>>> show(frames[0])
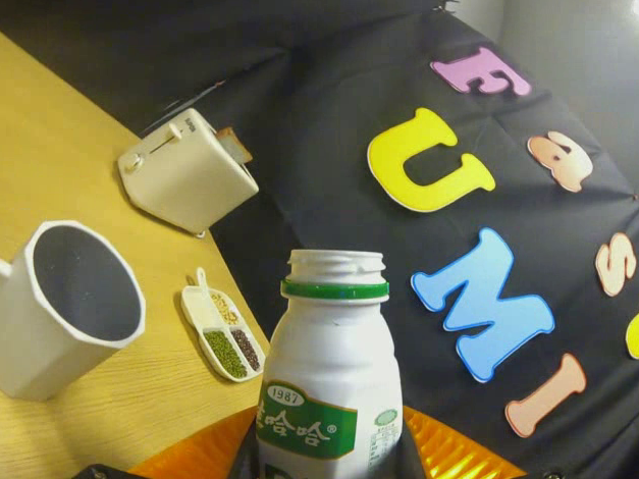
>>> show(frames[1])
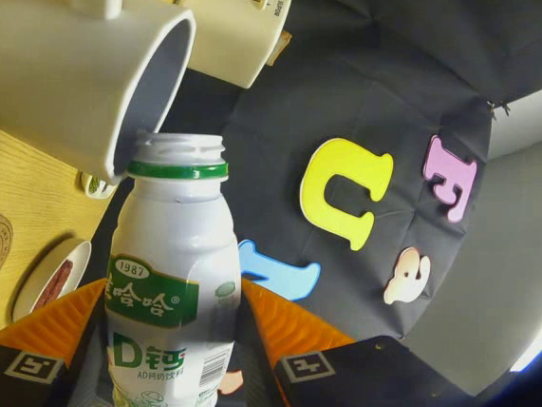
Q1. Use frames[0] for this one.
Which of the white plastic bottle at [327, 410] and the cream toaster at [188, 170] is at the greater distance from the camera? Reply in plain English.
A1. The cream toaster is the more distant one.

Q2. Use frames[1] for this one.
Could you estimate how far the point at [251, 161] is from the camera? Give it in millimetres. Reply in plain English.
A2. Roughly 763 mm.

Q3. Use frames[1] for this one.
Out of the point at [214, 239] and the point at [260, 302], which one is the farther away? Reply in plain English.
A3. I'd go with the point at [260, 302].

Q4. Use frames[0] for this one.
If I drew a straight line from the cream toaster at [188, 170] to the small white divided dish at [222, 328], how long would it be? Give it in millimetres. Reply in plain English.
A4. Just about 253 mm.

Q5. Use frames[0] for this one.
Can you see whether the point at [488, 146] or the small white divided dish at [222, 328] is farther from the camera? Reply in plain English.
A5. That's the point at [488, 146].

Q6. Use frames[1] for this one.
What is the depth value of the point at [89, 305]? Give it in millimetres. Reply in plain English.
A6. Depth: 108 mm.

